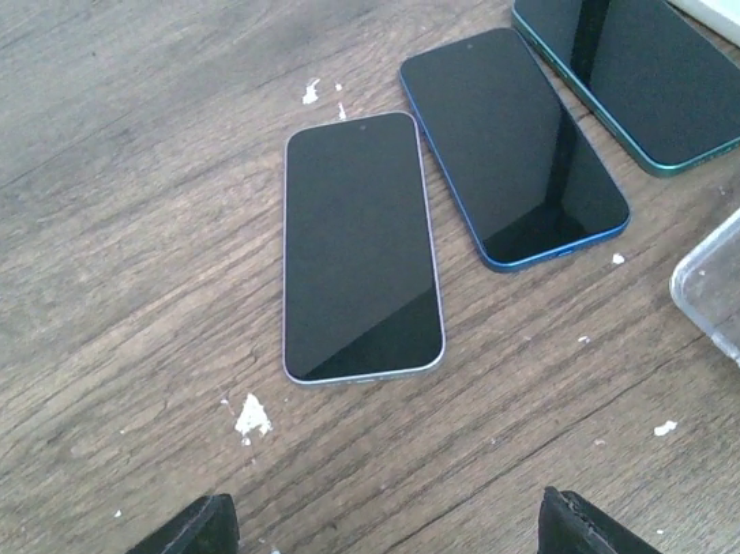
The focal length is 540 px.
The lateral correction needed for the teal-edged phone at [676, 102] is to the right.
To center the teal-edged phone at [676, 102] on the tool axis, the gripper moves 0.145m to the right and 0.064m up.
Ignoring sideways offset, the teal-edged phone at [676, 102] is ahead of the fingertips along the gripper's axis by 0.216m.
